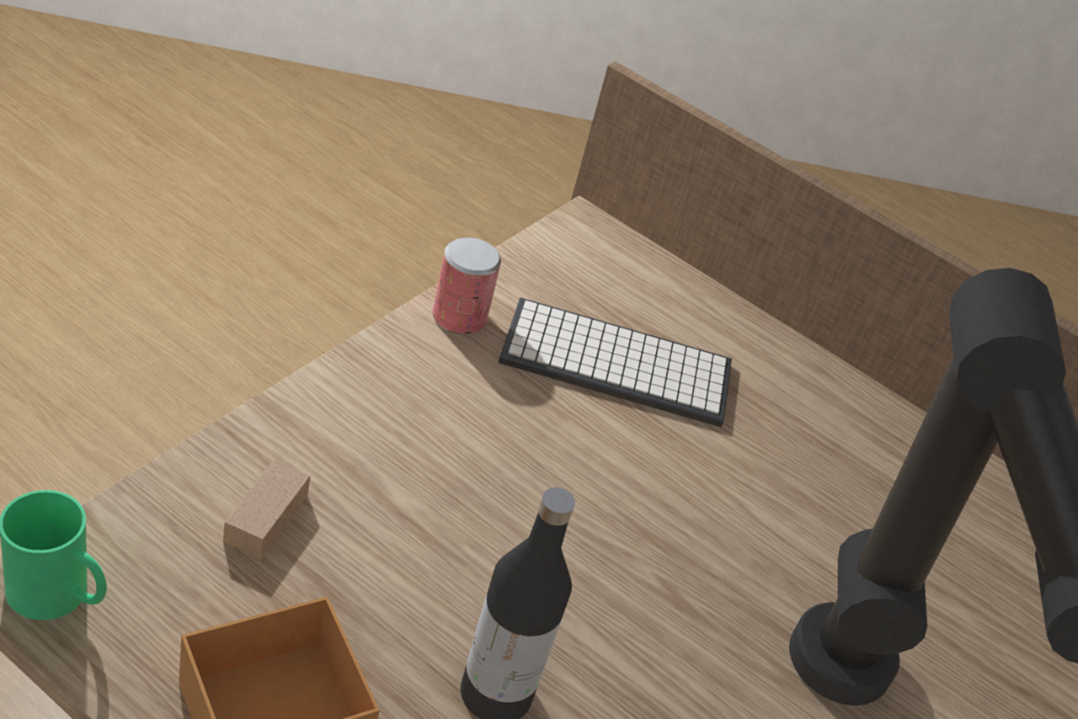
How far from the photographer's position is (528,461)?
1663mm

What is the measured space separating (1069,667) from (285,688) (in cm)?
90.1

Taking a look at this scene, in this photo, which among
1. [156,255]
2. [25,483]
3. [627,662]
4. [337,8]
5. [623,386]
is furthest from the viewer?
[337,8]

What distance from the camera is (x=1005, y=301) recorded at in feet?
3.90

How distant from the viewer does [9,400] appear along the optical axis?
2.62m

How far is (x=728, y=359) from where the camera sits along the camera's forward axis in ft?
6.10

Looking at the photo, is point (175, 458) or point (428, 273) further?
point (428, 273)

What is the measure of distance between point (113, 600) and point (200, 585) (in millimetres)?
89

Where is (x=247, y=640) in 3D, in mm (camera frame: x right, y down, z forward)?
(-286, 275, 1344)

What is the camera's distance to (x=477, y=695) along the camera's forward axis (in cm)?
136.8

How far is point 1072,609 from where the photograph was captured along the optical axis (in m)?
1.18

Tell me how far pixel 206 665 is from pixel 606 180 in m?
1.00

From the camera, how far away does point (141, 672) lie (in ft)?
4.42

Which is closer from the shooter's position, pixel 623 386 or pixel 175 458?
pixel 175 458

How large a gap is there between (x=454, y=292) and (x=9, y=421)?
4.018ft

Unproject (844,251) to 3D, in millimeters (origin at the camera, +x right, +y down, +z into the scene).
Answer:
(412, -146, 1851)

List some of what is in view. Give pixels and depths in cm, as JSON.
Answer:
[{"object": "mug", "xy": [51, 570], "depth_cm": 131.8}, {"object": "bottle", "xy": [520, 616], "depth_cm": 126.8}]

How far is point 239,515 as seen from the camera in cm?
146.9
